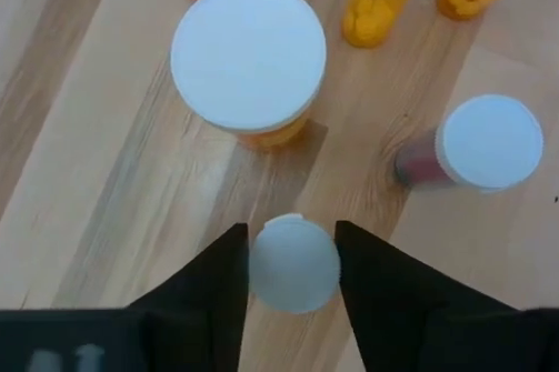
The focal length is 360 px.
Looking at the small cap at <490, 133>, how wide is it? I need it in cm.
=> 2.8 cm
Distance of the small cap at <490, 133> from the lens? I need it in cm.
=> 9.9 cm
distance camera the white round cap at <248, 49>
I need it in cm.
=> 10.3 cm
